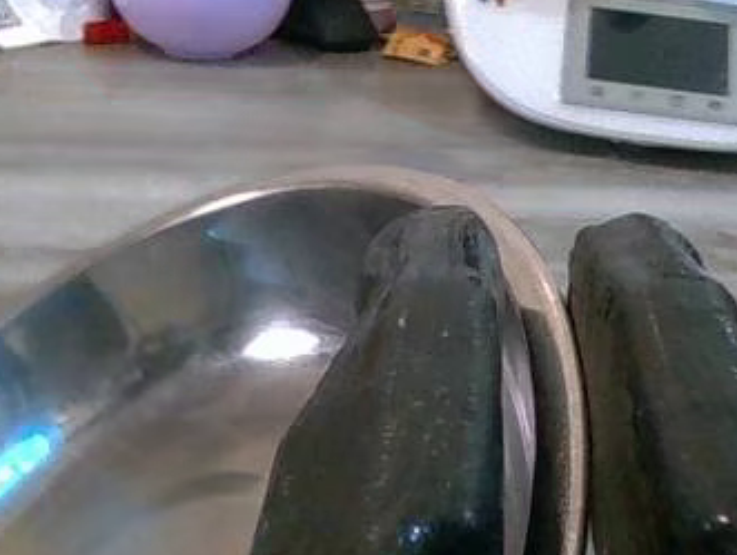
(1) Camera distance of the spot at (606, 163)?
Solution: 0.544 m
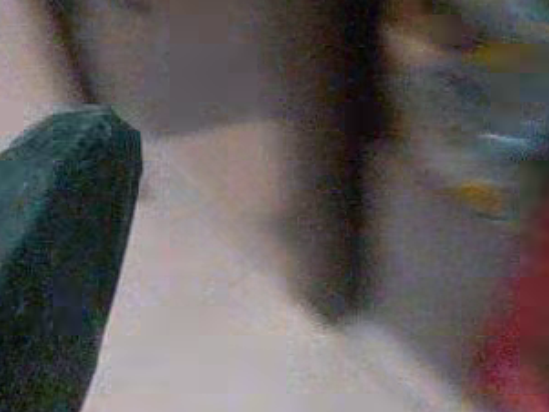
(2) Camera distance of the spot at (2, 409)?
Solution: 0.069 m
